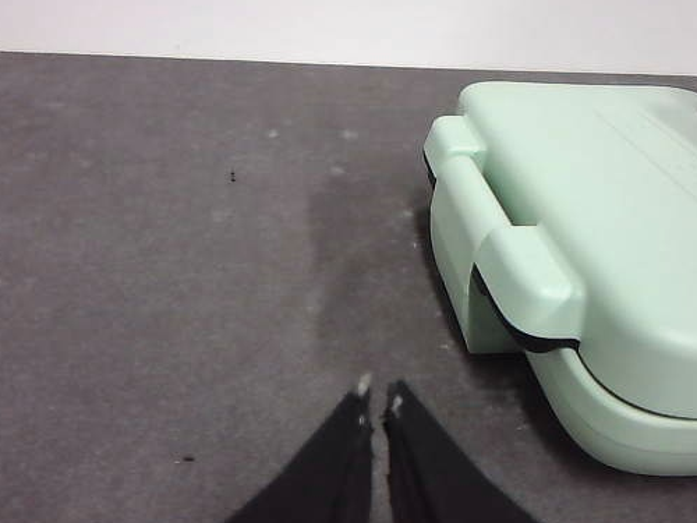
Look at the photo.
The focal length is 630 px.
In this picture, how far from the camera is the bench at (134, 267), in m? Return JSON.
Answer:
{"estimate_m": 0.361}
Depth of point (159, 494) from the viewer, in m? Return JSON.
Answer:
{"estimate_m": 0.243}
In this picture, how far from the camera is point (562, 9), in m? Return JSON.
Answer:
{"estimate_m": 0.689}
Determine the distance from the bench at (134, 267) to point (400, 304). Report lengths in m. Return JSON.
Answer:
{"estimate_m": 0.150}
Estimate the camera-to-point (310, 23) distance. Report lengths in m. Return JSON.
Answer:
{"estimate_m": 0.674}
